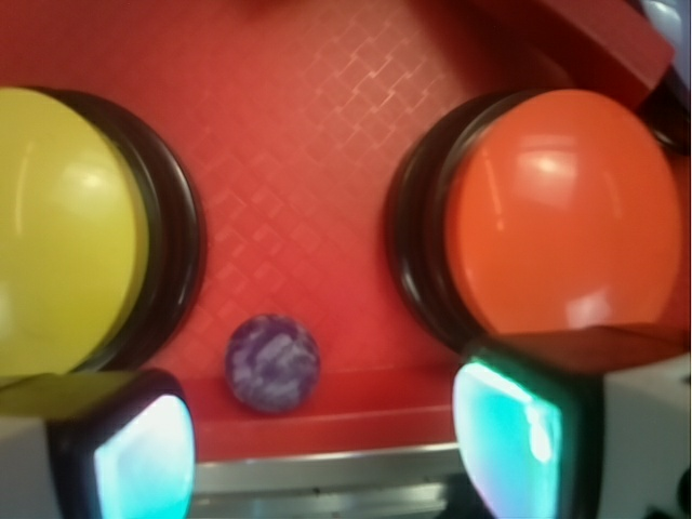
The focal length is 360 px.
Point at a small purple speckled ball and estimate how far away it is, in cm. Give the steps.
Pixel: (271, 363)
Edges: (272, 315), (272, 413)
Apparent size = 413 - 315 = 98 px
Real size ≈ 2.5 cm
Depth = focal length * real size / apparent size = 360 * 2.5 / 98 = 9.2 cm
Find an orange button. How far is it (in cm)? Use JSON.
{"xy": [562, 211], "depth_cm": 8.4}
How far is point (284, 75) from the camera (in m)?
0.11
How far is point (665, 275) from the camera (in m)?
0.09
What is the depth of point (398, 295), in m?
0.11
